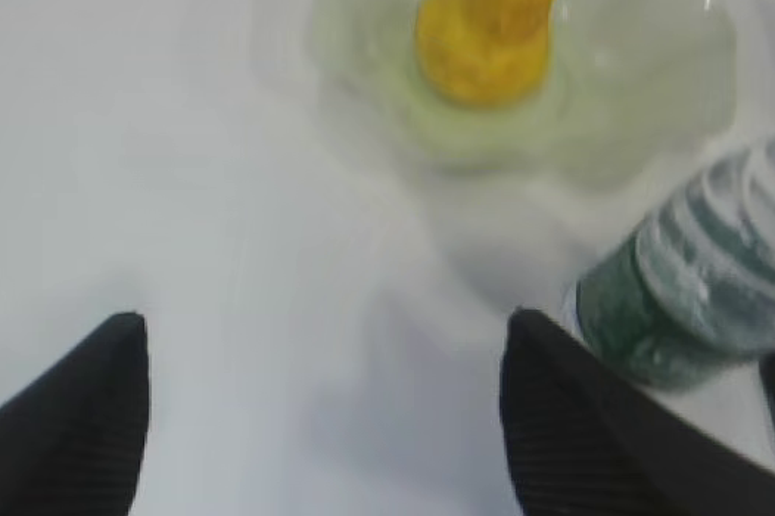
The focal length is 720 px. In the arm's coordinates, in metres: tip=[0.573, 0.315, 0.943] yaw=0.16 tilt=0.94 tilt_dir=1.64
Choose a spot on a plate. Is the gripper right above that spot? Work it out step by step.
Plate: at (666, 36)
Spot straight below the gripper: (263, 515)
Gap right in the picture: about 0.202 m
Gap up in the picture: about 0.232 m
Picture right, in the arm's axes = (cos(yaw), sin(yaw)) = (cos(0.16), sin(0.16)) = (0.987, 0.159)
Picture up, in the arm's axes = (-sin(yaw), cos(yaw)) = (-0.159, 0.987)
Move = gap right * picture right + gap up * picture up = 0.202 * (0.987, 0.159) + 0.232 * (-0.159, 0.987) = (0.162, 0.261) m
Target = tip + move = (0.573, 0.315) + (0.162, 0.261) = (0.735, 0.576) m
Length of the move = sqrt(0.162^2 + 0.261^2) = 0.307 m
Lined up (within 0.02 m)? 0.307 >= 0.02, so no
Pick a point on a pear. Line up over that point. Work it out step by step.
Pear: at (485, 33)
Spot straight below the gripper: (263, 515)
Gap right in the picture: about 0.093 m
Gap up in the picture: about 0.203 m
Picture right, in the arm's axes = (cos(yaw), sin(yaw)) = (cos(0.16), sin(0.16)) = (0.987, 0.159)
Picture up, in the arm's axes = (-sin(yaw), cos(yaw)) = (-0.159, 0.987)
Move = gap right * picture right + gap up * picture up = 0.093 * (0.987, 0.159) + 0.203 * (-0.159, 0.987) = (0.060, 0.215) m
Target = tip + move = (0.573, 0.315) + (0.060, 0.215) = (0.633, 0.530) m
Length of the move = sqrt(0.060^2 + 0.215^2) = 0.223 m
Lined up before moving (within 0.02 m)? 0.223 >= 0.02, so no
